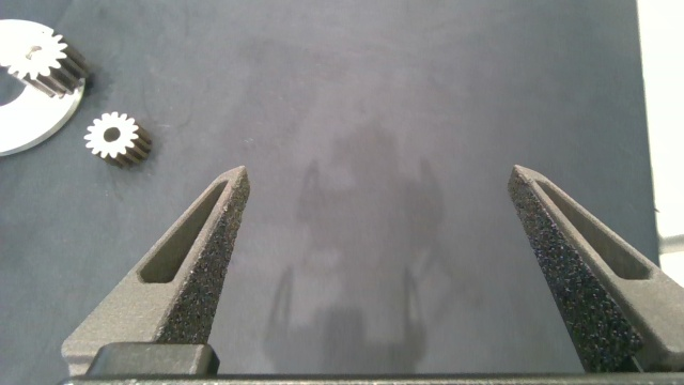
How far is the spot at (159, 89) from where the picture was taken? Use inches. Roughly 12.9 inches.
Would you say the spot at (249, 62) is behind the loose smaller gear near (115, 136), depth-wise, from the camera's view? Return a boolean. True
what depth is the larger gear near (39, 59) at
Use inches. Its depth is about 11.6 inches.
Estimate the distance between the camera and the spot at (33, 307). Use inches. 10.6 inches or so.
